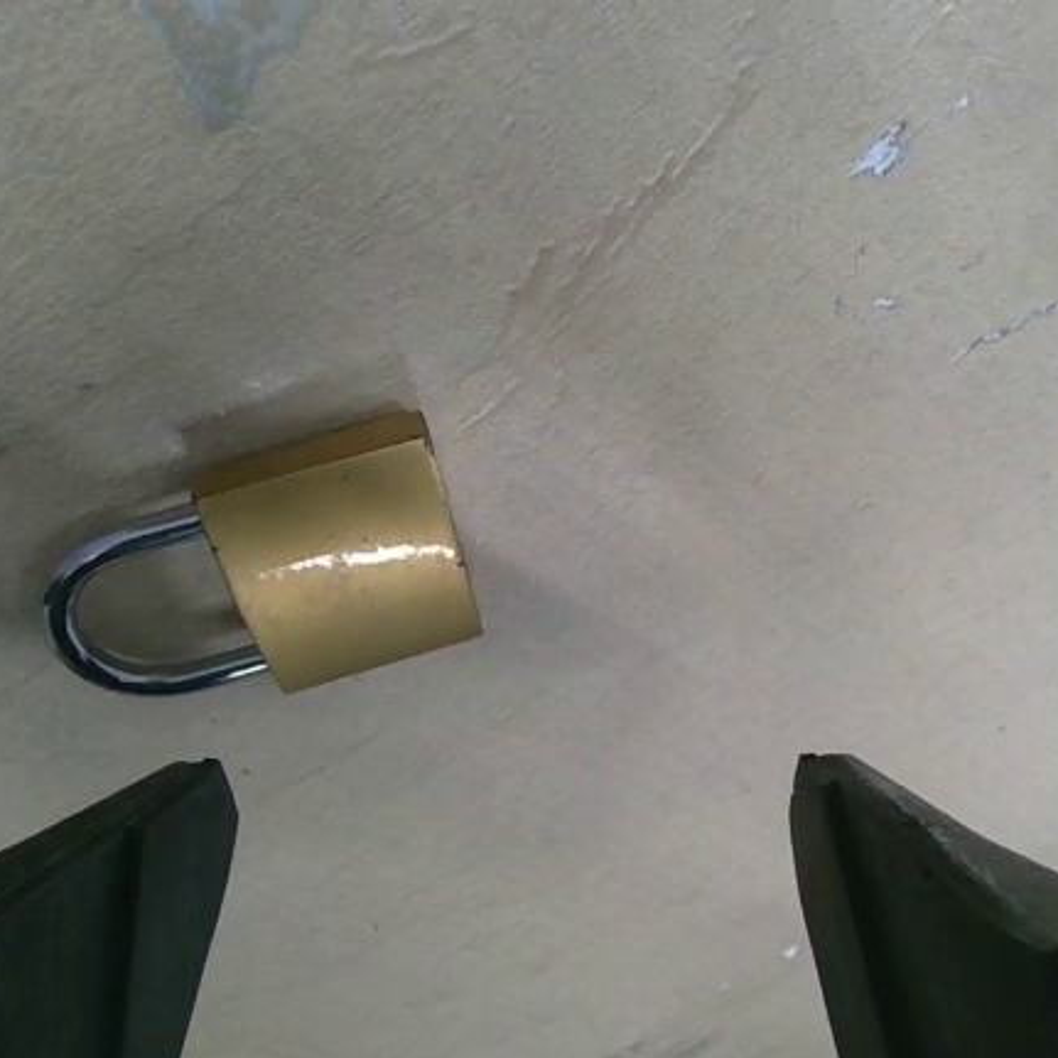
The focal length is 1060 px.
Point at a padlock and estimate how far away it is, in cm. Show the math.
Location: (320, 514)
Endpoints: (49, 638), (453, 521)
Size in pixels = √((453 − 49)² + (638 − 521)²) = 421 px
Physical size ≈ 5.8 cm
Distance from the camera = focal length × physical size ÷ size in pixels = 1060 × 5.8 ÷ 421 = 14.6 cm
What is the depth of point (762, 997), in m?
0.30
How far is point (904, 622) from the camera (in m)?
0.21
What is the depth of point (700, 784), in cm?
22.1
